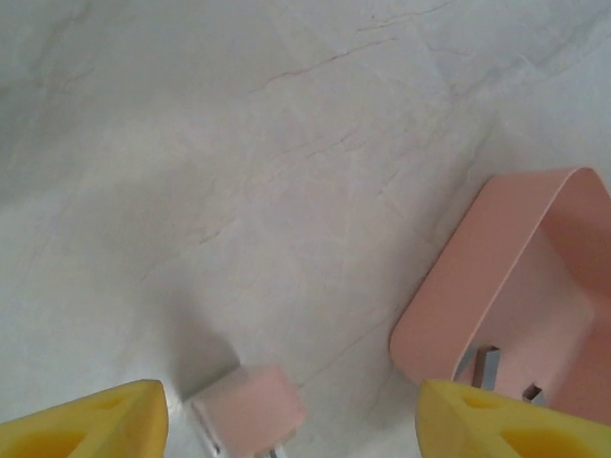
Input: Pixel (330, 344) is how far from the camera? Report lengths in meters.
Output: 0.199 m
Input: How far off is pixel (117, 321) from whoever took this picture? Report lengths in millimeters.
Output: 149 mm
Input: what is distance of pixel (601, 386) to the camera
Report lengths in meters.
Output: 0.294 m
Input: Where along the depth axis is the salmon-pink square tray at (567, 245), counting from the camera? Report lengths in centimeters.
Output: 26.5 cm
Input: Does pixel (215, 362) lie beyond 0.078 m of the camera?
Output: Yes
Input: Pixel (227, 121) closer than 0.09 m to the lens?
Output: No
